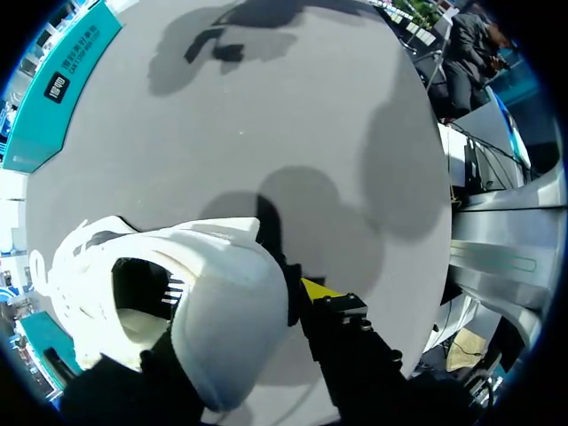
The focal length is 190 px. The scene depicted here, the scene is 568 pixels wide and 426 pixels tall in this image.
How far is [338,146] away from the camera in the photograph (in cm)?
16.0

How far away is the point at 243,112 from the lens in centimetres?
15.8

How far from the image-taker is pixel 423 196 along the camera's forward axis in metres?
0.163

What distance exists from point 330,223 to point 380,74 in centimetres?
20.4

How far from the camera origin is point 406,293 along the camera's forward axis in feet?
0.526

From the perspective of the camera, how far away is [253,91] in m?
0.159

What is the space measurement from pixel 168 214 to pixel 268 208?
94 millimetres

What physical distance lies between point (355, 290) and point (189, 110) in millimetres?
243

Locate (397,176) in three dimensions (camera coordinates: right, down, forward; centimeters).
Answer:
(12.2, -3.7, 16.2)

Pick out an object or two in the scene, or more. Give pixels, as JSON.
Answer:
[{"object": "shoe", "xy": [223, 303]}]

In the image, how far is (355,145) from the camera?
16.1cm

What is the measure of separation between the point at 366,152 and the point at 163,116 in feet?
0.695

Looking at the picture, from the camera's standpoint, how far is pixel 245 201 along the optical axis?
0.156 meters

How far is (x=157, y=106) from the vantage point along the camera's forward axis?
15.4 cm

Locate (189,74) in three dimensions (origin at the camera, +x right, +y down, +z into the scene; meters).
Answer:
(-0.103, -0.161, 0.156)
